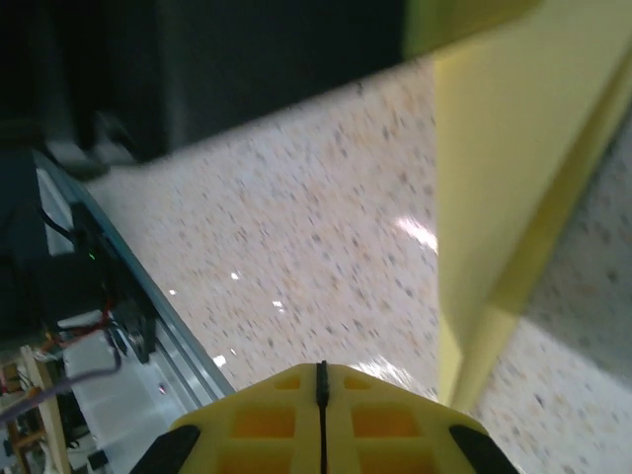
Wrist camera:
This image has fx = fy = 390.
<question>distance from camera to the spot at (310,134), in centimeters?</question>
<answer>14.9 cm.</answer>
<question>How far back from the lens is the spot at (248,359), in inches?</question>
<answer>8.8 in.</answer>
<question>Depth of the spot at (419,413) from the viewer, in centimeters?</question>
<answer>6.6 cm.</answer>
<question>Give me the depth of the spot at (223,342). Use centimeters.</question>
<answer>24.2 cm.</answer>
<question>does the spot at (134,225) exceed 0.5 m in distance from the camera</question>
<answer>Nope.</answer>
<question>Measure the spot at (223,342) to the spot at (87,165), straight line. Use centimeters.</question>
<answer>19.5 cm.</answer>
